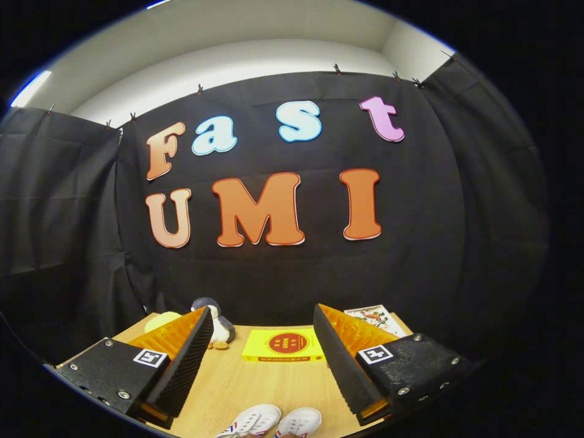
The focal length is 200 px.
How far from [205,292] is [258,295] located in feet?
0.986

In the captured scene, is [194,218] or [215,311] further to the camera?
[194,218]

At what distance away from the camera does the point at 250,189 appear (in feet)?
2.862

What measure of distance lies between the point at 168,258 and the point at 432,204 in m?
1.444

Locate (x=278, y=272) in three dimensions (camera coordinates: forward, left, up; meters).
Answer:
(0.865, 0.054, -0.273)

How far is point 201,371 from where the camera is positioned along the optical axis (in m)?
0.390

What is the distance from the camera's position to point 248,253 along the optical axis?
2.880 ft

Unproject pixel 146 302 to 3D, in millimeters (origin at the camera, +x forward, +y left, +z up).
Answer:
(973, 959, -648)

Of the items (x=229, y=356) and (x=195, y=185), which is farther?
(x=195, y=185)

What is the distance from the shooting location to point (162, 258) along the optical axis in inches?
37.96

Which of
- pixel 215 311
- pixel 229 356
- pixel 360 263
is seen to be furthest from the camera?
pixel 360 263

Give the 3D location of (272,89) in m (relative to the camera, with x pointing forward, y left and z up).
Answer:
(0.870, 0.069, 0.812)

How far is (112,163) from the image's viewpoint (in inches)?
38.07

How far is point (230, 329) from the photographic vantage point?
619mm

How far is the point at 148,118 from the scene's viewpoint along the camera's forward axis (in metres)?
0.947

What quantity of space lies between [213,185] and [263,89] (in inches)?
26.75

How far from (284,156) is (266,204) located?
260 mm

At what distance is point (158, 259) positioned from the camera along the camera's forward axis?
0.977 meters

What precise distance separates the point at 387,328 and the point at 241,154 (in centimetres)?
104.4

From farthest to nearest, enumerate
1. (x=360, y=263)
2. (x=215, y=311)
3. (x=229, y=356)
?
(x=360, y=263)
(x=215, y=311)
(x=229, y=356)

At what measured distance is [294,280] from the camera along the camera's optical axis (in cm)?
85.9

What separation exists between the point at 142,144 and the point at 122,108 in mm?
719
